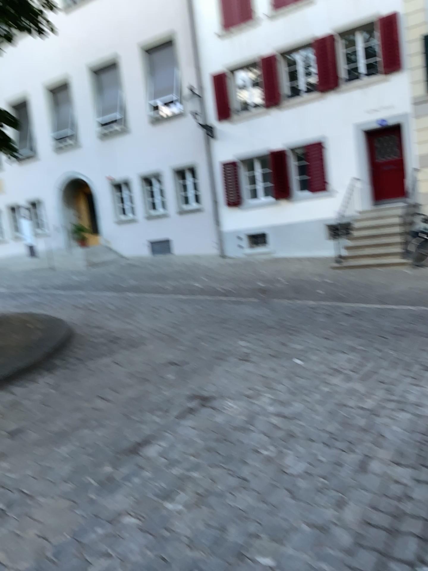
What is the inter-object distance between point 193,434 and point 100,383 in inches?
56.2

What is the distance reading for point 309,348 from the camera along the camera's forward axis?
495 centimetres

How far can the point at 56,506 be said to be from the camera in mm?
2320

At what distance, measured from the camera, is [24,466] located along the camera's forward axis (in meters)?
2.76

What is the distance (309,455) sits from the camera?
8.79ft

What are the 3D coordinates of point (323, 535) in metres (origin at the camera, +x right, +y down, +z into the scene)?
(0.46, 1.06, 1.98)

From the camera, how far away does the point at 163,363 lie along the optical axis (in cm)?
469

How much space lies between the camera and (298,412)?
3.30m

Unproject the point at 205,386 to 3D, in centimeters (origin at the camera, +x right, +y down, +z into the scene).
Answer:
(-7, 89, 397)

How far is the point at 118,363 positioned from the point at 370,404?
8.10ft

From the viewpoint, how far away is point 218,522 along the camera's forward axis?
2.12m

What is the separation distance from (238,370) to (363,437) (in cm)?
164

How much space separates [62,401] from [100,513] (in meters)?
1.68

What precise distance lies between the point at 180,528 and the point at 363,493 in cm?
88

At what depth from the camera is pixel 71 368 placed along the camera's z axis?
4688 mm

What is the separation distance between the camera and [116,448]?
289 cm

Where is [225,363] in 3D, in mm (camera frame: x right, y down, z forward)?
(117, 809, 4590)
